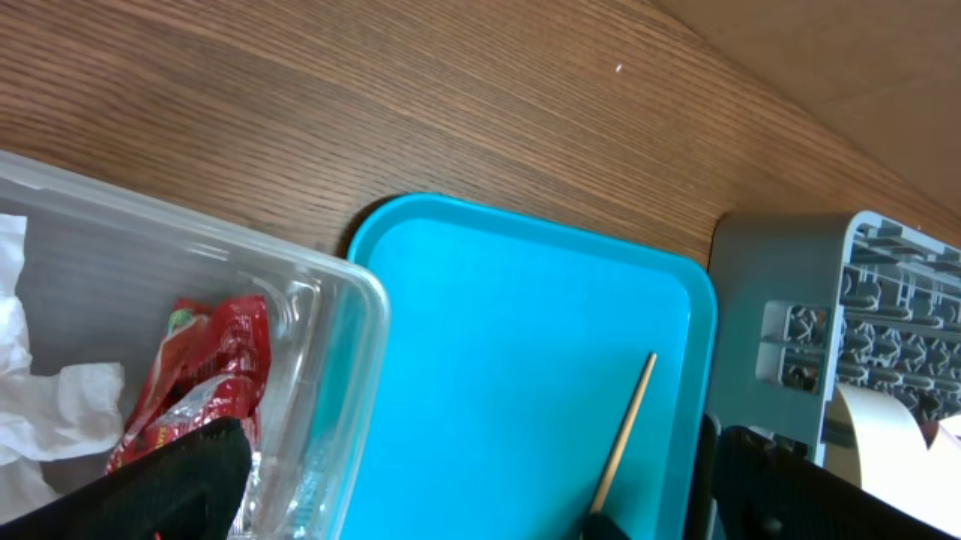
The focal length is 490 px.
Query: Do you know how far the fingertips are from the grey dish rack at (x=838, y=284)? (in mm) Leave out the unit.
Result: 341
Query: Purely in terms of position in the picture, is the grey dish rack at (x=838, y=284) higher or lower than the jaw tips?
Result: higher
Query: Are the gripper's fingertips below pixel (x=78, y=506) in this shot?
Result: no
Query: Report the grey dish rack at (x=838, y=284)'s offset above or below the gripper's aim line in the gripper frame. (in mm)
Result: down 81
